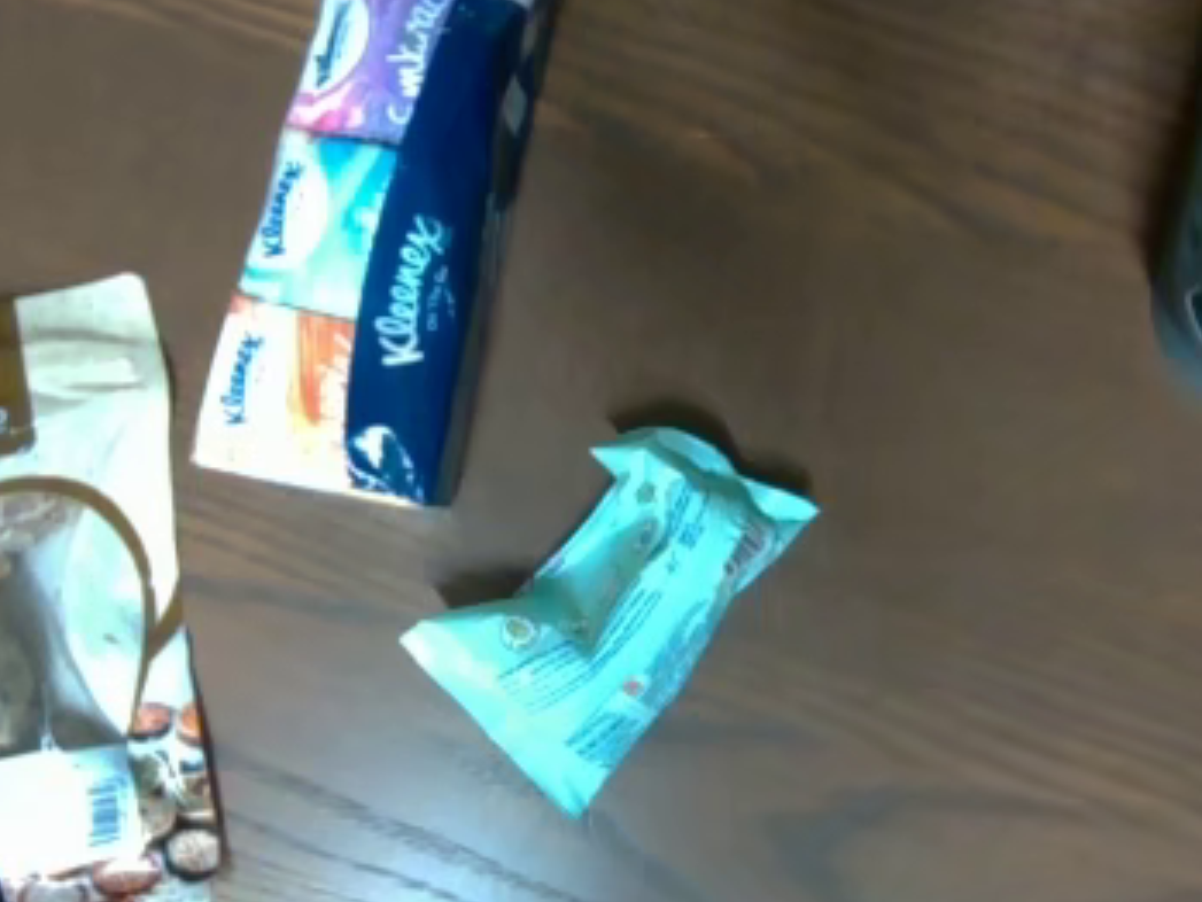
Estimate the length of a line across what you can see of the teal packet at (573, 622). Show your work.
Actual span ≈ 11.6 cm
Edges: (487, 731), (712, 448)
Span in pixels = √((712 − 487)² + (731 − 448)²) = 362 px
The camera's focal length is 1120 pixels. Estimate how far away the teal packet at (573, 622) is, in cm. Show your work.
Depth = focal length × actual span ÷ span in pixels = 1120 × 11.6 ÷ 362 = 35.9 cm
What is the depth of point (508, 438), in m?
0.39
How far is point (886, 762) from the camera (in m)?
0.38
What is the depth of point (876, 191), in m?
0.39
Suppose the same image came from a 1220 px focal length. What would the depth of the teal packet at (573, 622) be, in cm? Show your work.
Depth = focal length × actual span ÷ span in pixels = 1220 × 11.6 ÷ 362 = 39.1 cm
